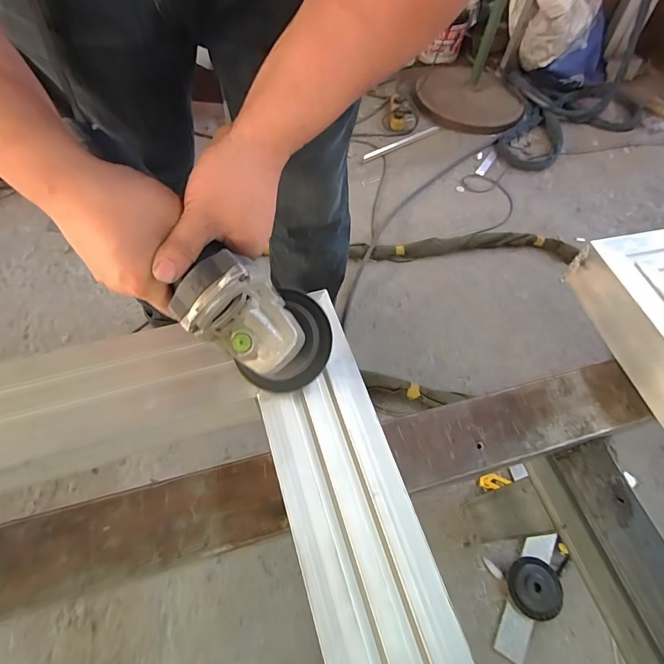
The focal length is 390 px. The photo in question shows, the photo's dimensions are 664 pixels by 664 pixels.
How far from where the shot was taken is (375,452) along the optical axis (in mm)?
346

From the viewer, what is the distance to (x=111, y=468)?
788 millimetres

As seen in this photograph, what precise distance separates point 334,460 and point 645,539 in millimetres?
412

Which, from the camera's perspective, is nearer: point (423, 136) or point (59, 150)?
point (59, 150)

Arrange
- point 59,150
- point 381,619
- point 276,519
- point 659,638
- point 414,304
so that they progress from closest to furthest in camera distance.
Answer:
point 59,150 → point 381,619 → point 276,519 → point 659,638 → point 414,304

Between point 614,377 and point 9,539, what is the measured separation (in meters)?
0.667

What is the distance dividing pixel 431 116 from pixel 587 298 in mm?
1230

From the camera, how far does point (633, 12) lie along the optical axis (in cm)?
150.8

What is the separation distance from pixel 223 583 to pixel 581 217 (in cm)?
143.7

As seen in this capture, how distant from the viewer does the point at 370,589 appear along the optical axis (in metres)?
0.294

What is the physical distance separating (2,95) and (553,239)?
4.206 feet

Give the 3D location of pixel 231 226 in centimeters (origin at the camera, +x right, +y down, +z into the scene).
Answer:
(-7.5, -7.9, 29.4)

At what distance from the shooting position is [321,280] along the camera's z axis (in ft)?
2.229

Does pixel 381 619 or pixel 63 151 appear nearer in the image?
pixel 63 151

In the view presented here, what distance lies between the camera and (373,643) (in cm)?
27.9

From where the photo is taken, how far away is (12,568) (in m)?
0.343

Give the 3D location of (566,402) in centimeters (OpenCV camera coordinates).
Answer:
(27.8, 8.4, 46.5)

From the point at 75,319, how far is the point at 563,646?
1.229 meters

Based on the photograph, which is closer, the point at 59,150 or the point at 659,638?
the point at 59,150

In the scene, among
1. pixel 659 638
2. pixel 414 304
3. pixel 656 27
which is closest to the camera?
pixel 659 638

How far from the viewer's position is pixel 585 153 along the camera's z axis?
4.966 ft

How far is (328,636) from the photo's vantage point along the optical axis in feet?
0.908

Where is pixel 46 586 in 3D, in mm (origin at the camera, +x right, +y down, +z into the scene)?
(-244, 217, 335)
